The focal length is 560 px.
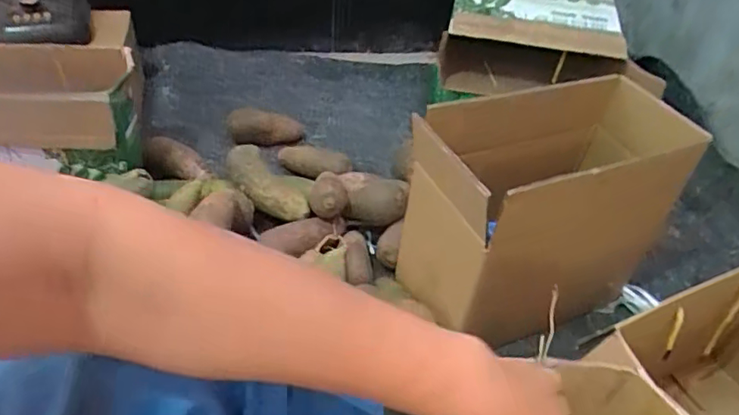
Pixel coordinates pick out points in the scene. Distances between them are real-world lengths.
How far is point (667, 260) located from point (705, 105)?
1.192 ft

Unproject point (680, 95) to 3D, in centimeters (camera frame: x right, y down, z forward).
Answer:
(63.9, -23.0, 114.4)

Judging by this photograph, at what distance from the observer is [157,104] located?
127.3 centimetres

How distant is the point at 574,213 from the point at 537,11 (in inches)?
25.11

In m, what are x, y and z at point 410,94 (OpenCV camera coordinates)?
(0.103, -0.283, 1.391)

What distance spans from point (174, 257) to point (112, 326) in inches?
1.52

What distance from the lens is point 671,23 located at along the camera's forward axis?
1.27 metres

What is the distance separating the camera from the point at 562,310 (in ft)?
3.01

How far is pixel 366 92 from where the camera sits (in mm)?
1410

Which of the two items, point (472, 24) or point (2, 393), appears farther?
point (472, 24)

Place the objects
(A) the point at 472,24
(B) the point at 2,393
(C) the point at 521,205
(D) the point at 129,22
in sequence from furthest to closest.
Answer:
(D) the point at 129,22, (A) the point at 472,24, (C) the point at 521,205, (B) the point at 2,393

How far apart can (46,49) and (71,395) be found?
0.78m

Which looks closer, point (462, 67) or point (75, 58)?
point (75, 58)

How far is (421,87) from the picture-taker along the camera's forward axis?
4.486 ft

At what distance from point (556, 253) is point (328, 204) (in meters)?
0.39

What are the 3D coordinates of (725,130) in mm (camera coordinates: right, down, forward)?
(720, -155, 1124)

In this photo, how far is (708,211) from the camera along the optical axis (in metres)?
1.12

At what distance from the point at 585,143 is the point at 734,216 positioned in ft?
1.32

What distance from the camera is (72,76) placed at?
90.1 centimetres

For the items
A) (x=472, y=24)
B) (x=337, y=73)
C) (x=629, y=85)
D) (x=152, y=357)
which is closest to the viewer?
(x=152, y=357)

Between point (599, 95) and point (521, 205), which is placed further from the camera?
point (599, 95)

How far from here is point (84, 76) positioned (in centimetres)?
88.9

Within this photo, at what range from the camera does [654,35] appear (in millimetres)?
1304
